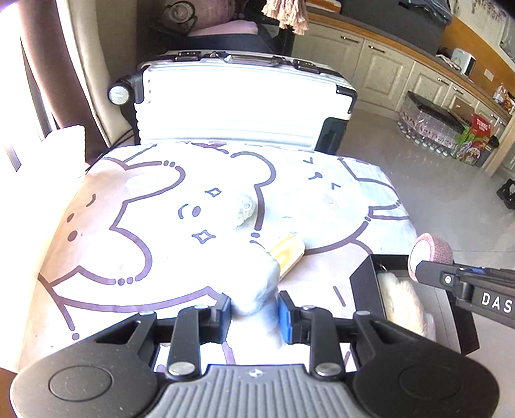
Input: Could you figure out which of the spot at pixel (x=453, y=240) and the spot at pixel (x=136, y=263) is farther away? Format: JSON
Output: {"answer": "spot at pixel (x=453, y=240)"}
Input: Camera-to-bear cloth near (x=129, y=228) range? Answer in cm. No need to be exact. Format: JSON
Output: {"answer_cm": 38}
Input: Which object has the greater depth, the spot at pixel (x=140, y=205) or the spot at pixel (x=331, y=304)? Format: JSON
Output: {"answer": "spot at pixel (x=140, y=205)"}
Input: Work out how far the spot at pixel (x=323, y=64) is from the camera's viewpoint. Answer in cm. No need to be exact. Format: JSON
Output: {"answer_cm": 115}
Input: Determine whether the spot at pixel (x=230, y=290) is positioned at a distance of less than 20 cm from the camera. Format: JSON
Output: {"answer": true}
